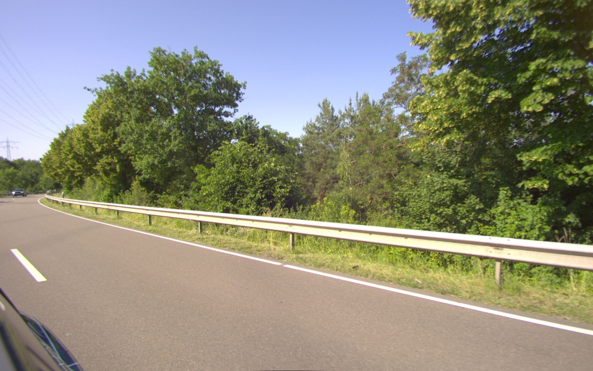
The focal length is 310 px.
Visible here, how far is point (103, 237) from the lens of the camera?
9643 millimetres

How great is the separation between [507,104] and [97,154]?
85.1 feet

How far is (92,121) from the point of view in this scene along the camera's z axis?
22.7m

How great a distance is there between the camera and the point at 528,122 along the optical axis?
294 inches

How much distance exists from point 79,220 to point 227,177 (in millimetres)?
8812

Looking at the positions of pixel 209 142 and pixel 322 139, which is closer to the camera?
pixel 209 142

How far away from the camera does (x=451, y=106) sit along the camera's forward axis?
253 inches

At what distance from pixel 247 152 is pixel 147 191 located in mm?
14797

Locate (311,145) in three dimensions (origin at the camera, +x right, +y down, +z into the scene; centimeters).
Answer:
(203, -393, 3164)

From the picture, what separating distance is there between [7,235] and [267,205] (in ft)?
29.6

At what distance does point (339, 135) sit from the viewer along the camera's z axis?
1149 inches

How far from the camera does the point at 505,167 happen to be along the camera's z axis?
7868 millimetres

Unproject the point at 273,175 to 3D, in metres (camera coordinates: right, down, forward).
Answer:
(-0.79, -0.38, 13.44)

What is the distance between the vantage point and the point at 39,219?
16.6m

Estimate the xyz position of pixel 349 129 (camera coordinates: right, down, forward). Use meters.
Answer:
(4.98, -4.65, 26.88)

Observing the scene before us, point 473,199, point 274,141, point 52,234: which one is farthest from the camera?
point 274,141

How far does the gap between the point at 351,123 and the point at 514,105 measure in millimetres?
22248

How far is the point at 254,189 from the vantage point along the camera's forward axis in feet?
42.2

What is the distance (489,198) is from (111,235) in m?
11.3

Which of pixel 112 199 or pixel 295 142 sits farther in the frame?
pixel 295 142

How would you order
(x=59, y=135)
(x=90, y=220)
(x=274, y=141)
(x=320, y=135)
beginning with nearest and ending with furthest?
(x=90, y=220) < (x=274, y=141) < (x=320, y=135) < (x=59, y=135)

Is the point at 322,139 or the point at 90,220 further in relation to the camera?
the point at 322,139

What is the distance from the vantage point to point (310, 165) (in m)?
29.9
